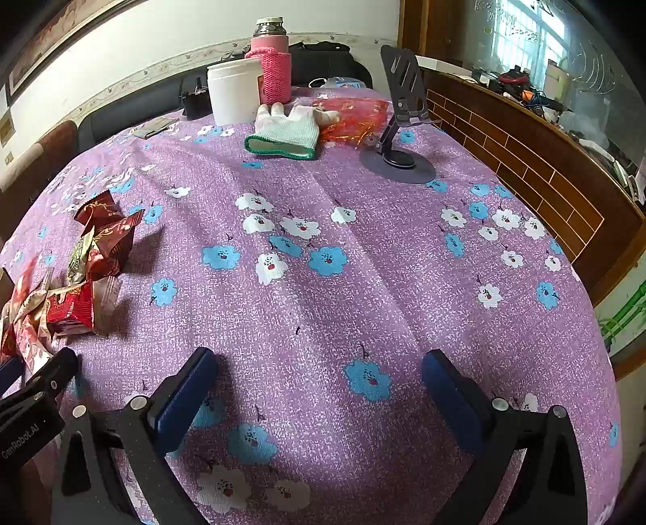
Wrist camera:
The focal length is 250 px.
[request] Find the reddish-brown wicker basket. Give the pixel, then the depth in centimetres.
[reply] I can't spot any reddish-brown wicker basket.
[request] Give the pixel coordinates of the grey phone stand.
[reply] column 399, row 121
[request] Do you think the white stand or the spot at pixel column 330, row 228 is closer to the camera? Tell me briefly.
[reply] I don't see the white stand anywhere in the frame.
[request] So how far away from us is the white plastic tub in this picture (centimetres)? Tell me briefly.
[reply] Somewhere near 25.7 cm.
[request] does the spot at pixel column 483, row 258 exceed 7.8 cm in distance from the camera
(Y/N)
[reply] Y
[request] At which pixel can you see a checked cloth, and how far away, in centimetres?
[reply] I can't tell, because I don't see any checked cloth.
